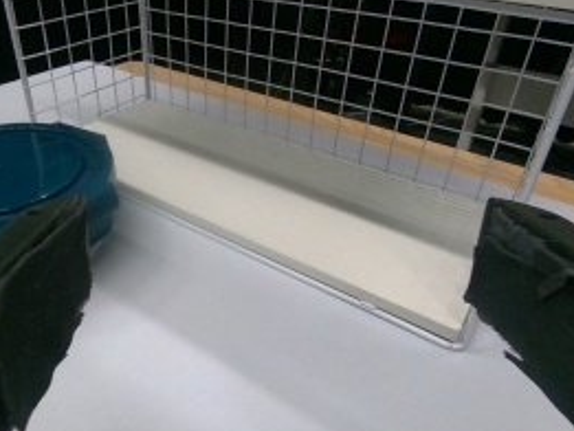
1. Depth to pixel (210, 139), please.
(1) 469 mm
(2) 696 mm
1
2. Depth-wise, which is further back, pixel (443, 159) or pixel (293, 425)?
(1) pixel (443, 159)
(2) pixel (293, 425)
1
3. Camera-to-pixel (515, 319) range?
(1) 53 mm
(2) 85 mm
2
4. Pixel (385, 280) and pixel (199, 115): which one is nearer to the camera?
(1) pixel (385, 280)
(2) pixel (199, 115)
1
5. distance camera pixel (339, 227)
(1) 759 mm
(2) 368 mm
2
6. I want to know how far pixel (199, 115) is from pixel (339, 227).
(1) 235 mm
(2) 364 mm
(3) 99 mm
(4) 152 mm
1
